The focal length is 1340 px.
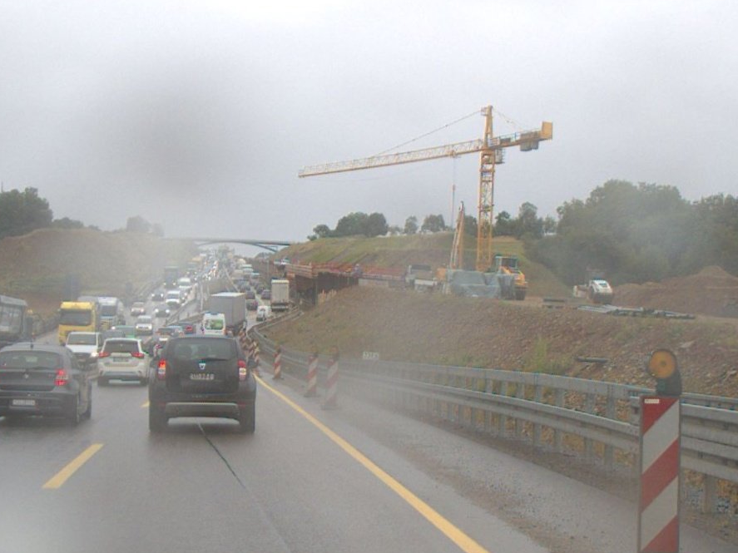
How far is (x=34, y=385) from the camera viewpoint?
73.8ft

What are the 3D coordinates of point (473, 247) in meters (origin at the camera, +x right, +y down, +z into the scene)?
(0.72, -0.19, 9.48)

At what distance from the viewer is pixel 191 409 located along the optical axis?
850 inches

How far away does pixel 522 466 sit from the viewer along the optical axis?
9372mm

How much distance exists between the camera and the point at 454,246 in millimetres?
9400

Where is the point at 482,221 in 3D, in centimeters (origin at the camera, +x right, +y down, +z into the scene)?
(78, -36, 949)

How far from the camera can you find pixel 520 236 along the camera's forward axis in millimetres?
9420

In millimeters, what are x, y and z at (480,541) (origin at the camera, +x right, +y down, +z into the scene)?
(864, 1962, 10456)

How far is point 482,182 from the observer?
9.43 m

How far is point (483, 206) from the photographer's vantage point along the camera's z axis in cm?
935

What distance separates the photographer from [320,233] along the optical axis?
41.4 m

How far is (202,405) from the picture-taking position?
21.5 m
